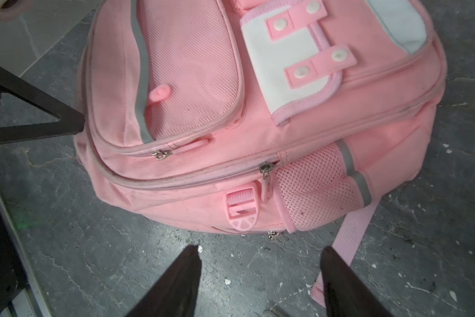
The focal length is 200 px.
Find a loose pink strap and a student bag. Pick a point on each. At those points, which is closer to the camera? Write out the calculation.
Loose pink strap: at (352, 233), depth ~ 24.0 cm
Student bag: at (249, 99), depth ~ 18.5 cm
Comparison: 18.5 < 24.0
Closer to the camera: student bag
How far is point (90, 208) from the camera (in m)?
0.301
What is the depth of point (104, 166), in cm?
18.6
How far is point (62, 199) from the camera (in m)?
0.313
